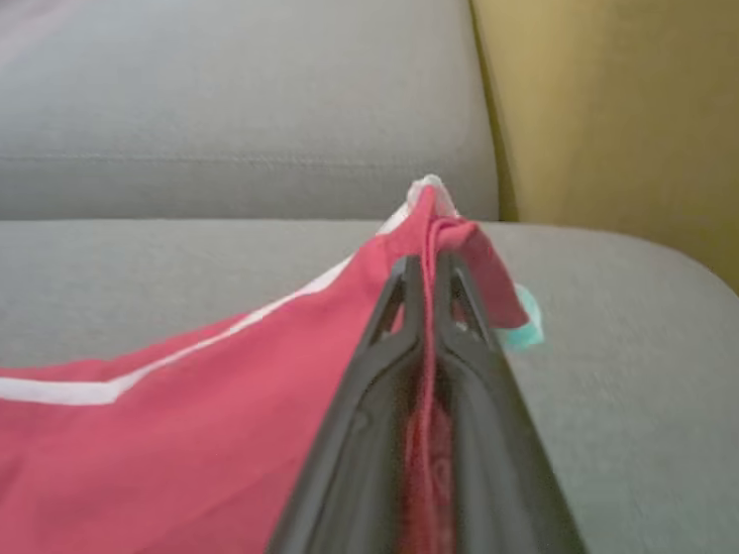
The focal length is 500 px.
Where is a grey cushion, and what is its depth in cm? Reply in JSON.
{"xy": [255, 88], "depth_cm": 48.9}
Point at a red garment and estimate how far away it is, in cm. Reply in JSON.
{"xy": [48, 446], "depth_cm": 17.0}
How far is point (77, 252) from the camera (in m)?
0.302
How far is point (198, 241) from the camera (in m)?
0.319
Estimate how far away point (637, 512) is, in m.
0.205
